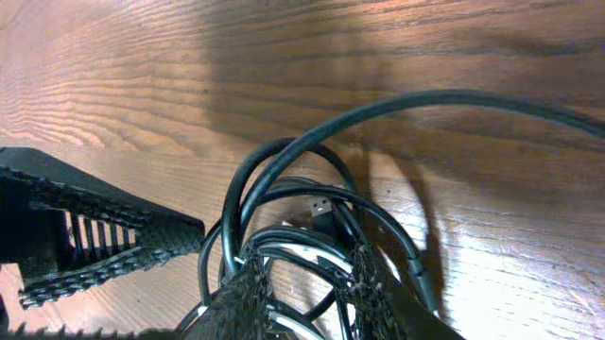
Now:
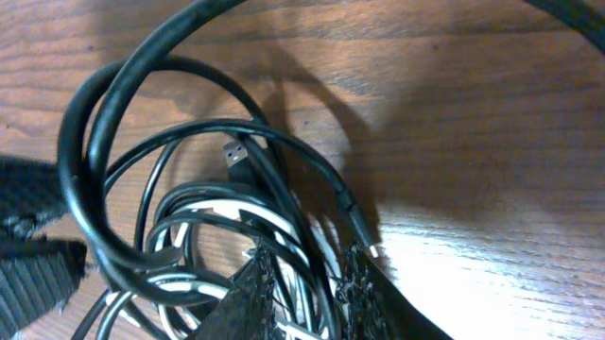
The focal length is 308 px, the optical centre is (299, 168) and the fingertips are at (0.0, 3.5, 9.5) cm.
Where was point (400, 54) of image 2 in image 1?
[486, 150]
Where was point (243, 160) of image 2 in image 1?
[327, 213]
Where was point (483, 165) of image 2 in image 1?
[557, 263]
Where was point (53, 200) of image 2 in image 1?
[187, 244]
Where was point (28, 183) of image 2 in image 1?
[179, 232]
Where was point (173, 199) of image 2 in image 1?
[263, 237]
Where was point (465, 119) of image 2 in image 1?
[543, 218]
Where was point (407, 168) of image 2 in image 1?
[479, 250]
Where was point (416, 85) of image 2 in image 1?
[498, 180]
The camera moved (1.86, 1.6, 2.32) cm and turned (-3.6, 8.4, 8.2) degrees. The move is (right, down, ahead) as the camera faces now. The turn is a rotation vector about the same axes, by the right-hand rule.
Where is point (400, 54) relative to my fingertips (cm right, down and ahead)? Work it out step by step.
In image 1: (486, 150)
Lens distortion: small
Without the rotation = (486, 150) rotated by (3.6, -8.4, -8.2) degrees = (425, 111)
Shift in y = 111 - 54 = 57 px
Pixels from centre = 111 - 168 = -57 px
Depth = (focal length * move down - pixels from centre * move ahead) / shift = (308 * 1.6 - (-57) * 2.32) / 57 = (492.8 - (-132.24)) / 57 = 625.04 / 57 = 11.0 cm
Right of the camera = (x - centre x) * depth / focal length = (400 - 299) * 11.0 / 308 = 3.6 cm
Down from the camera = (y - centre y) * depth / focal length = (54 - 168) * 11.0 / 308 = -4.1 cm
From the fingertips = (right, down, depth) - fingertips = (3.6, -4.1, 11.0) - (0.0, 3.5, 9.5) = (3.6, -7.6, 1.5) cm
Between the fingers? no
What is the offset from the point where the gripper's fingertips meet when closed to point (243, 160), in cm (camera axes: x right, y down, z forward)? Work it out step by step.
In image 1: (327, 213)
Lens distortion: small
Without the rotation = (327, 213) rotated by (3.6, -8.4, -8.2) degrees = (287, 192)
Shift in x = 287 - 243 = 44 px
Pixels from centre = 287 - 299 = -12 px
Depth = (focal length * move right - pixels from centre * move ahead) / shift = (308 * 1.86 - (-12) * 2.32) / 44 = (572.88 - (-27.84)) / 44 = 600.72 / 44 = 13.7 cm
Right of the camera = (x - centre x) * depth / focal length = (243 - 299) * 13.7 / 308 = -2.5 cm
Down from the camera = (y - centre y) * depth / focal length = (160 - 168) * 13.7 / 308 = -0.4 cm
From the fingertips = (right, down, depth) - fingertips = (-2.5, -0.4, 13.7) - (0.0, 3.5, 9.5) = (-2.5, -3.9, 4.2) cm
Between the fingers? no
